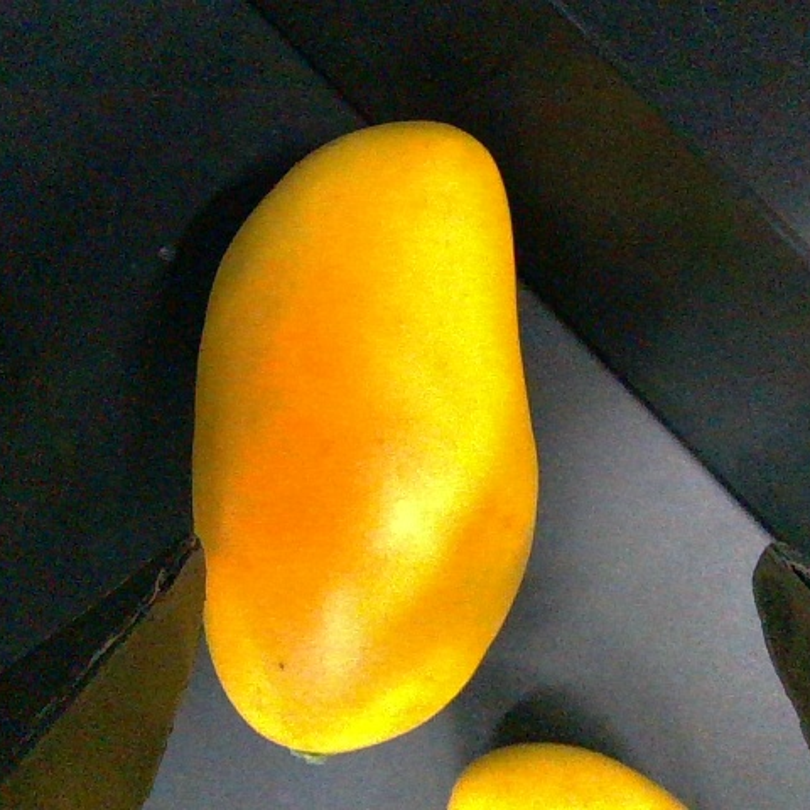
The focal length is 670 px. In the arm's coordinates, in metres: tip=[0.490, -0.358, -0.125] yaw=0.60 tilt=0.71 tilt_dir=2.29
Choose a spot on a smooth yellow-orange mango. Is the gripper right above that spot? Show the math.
Smooth yellow-orange mango: pixel (365, 439)
Where the gripper would land: (477, 561)
Error right in the picture ≈ -0.016 m
Error up in the picture ≈ 0.019 m
Picture right, in the arm's axes = (cos(yaw), sin(yaw)) = (cos(0.60), sin(0.60)) = (0.825, 0.565)
Picture up, in the arm's axes = (-sin(yaw), cos(yaw)) = (-0.565, 0.825)
Move = error right * picture right + error up * picture up = -0.016 * (0.825, 0.565) + 0.019 * (-0.565, 0.825) = (-0.024, 0.007) m
New position = tip + move = (0.490, -0.358) + (-0.024, 0.007) = (0.466, -0.351) m
Length of the move = sqrt((-0.024)^2 + 0.007^2) = 0.025 m
Lined up (within 0.02 m)? 0.025 >= 0.02, so no
